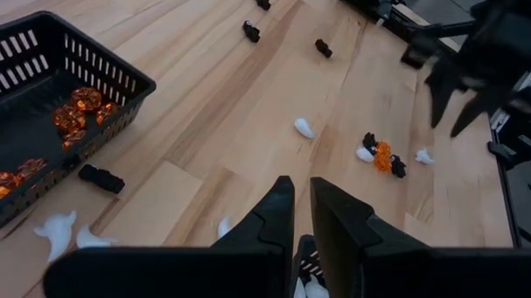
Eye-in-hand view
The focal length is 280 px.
- hey, quick one: which side does the white ghost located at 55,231 need to scoot toward to be centred horizontally in the picture?
= right
- Please determine whether the black basket located at 55,61 is within 100 mm of the gripper's fingertips in straight-line distance.
= no
- Assuming the orange rounded decoration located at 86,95 stays put, should the white ghost be carried down or up in the picture to reach it?
= up
- To widen the gripper's gap from the orange rounded decoration, is a move to the left or to the right needed?
= right
